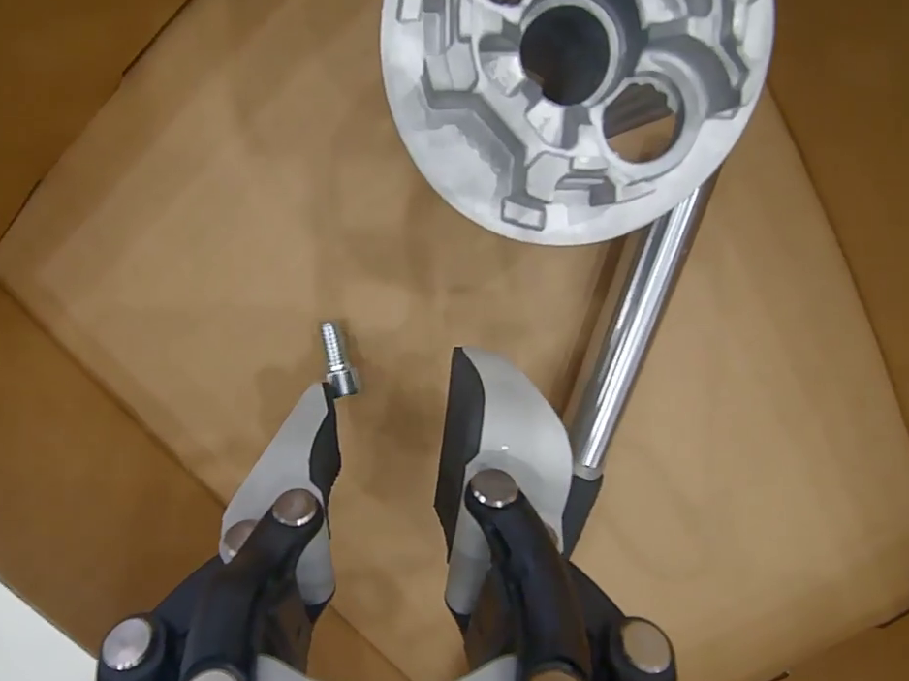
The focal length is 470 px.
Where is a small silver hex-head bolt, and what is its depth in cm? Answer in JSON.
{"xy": [336, 358], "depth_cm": 14.0}
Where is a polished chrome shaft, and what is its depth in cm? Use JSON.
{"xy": [641, 309], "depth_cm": 12.7}
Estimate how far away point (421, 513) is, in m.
0.17
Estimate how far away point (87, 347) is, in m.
0.15
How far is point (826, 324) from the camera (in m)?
0.13
